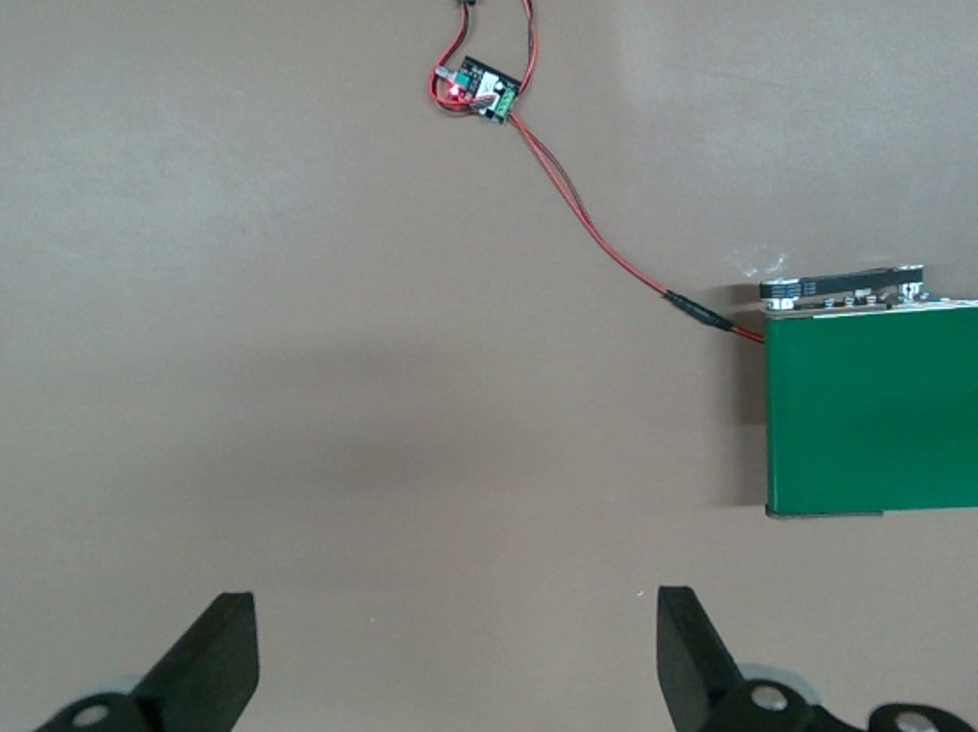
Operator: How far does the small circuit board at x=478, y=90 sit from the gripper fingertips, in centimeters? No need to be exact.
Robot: 44 centimeters
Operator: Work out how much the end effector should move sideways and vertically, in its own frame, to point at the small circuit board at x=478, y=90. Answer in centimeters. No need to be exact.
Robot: left: 1 centimeter, then up: 23 centimeters
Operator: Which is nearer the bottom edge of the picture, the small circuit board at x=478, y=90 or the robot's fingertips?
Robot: the robot's fingertips
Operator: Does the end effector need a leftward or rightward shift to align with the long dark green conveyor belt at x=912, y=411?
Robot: right
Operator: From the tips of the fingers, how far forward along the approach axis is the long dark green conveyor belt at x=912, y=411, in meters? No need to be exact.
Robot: 0.32 meters
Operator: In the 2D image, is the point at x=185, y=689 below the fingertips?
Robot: yes
